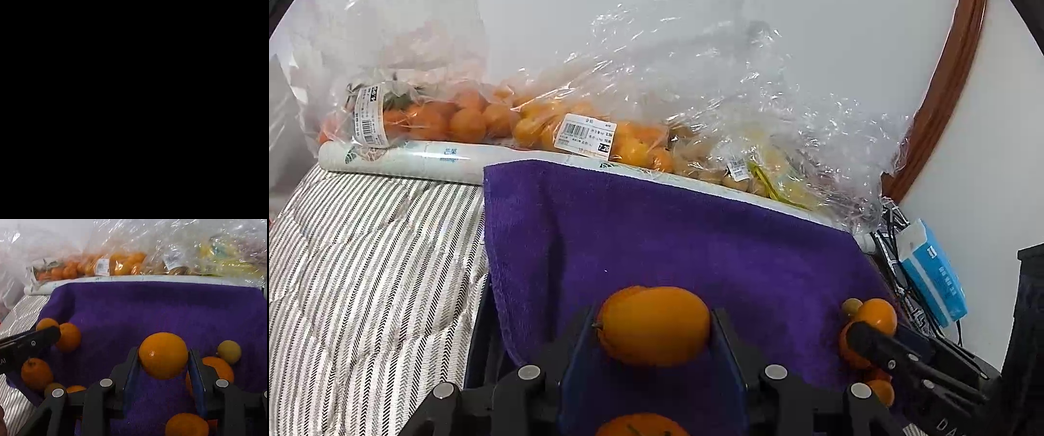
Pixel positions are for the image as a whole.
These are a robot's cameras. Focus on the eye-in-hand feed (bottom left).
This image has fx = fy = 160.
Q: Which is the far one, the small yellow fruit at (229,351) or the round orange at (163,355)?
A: The small yellow fruit.
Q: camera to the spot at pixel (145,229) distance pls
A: 28.8 cm.
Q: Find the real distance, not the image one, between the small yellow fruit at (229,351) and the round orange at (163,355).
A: 7.9 cm.
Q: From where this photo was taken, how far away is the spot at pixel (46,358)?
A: 21.9 cm.
